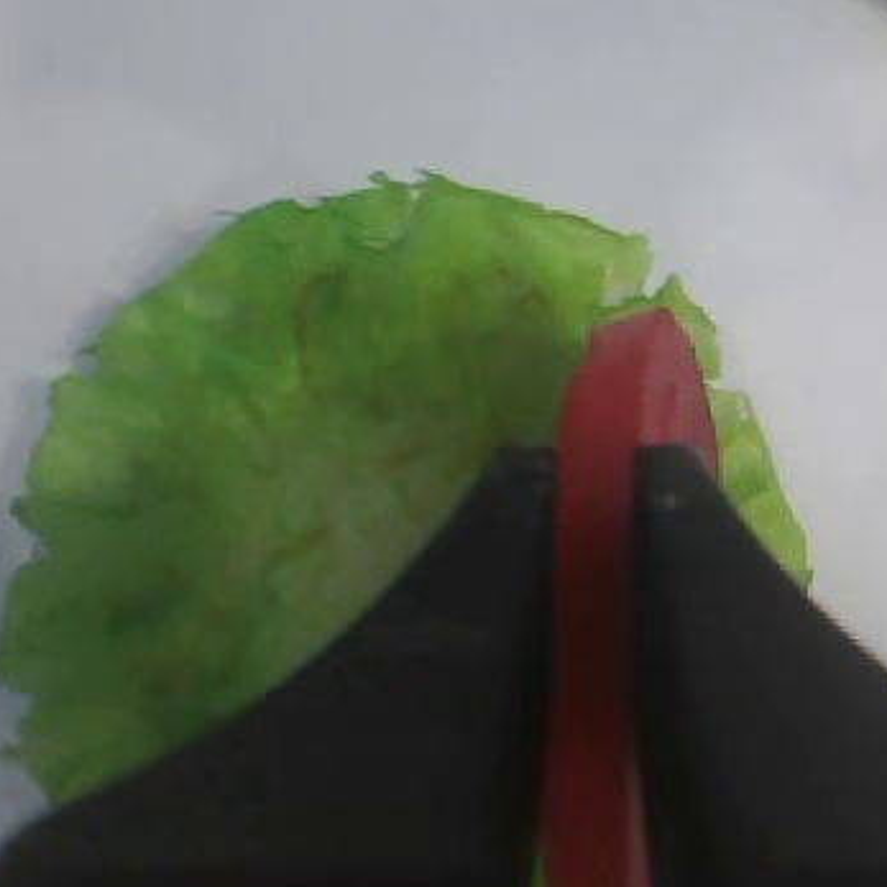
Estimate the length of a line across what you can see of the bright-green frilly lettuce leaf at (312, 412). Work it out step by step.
True span ≈ 10.2 cm
Edge pixels: (3, 630), (587, 219)
Apparent span = sqrt((587 - 3)^2 + (630 - 219)^2) = 714 px
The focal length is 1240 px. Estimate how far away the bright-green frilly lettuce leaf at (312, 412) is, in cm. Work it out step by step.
Depth = focal length * true span / apparent span = 1240 * 10.2 / 714 = 17.7 cm
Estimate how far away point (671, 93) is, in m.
0.220
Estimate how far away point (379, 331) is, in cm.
18.6
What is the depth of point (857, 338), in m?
0.218
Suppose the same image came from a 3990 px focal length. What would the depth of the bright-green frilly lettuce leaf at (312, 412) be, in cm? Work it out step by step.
Depth = focal length * true span / apparent span = 3990 * 10.2 / 714 = 57.0 cm
